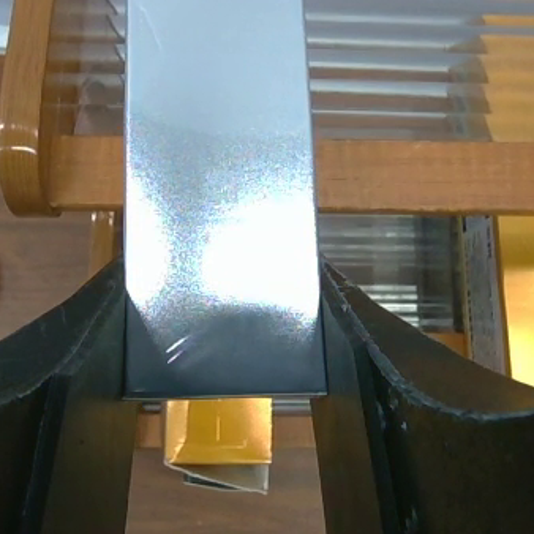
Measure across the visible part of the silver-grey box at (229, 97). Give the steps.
Real span ≈ 3.7 cm
Endpoints: (126, 99), (308, 97)
Span in the image = √((308 - 126)² + (99 - 97)²) = 182 px
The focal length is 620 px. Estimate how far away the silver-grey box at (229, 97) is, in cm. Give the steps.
Depth = focal length × real span / span in the image = 620 × 3.7 / 182 = 12.6 cm
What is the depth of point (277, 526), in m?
0.40
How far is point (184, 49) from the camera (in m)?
0.13
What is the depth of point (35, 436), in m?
0.07
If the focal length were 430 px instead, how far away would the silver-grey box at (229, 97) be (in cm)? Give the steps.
Depth = focal length × real span / span in the image = 430 × 3.7 / 182 = 8.7 cm
